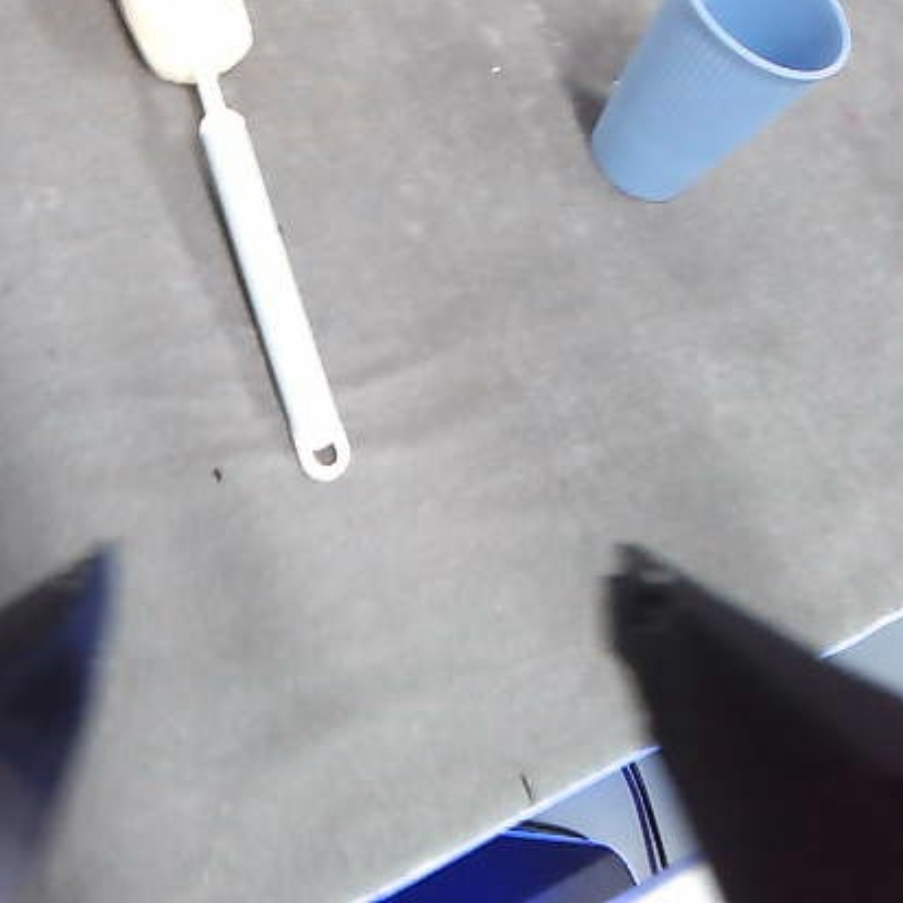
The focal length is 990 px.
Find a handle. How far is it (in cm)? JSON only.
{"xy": [315, 427], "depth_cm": 38.4}
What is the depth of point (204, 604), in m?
0.350
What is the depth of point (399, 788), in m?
0.342
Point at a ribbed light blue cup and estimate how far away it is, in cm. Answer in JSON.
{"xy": [670, 99], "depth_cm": 44.3}
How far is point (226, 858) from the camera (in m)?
0.317
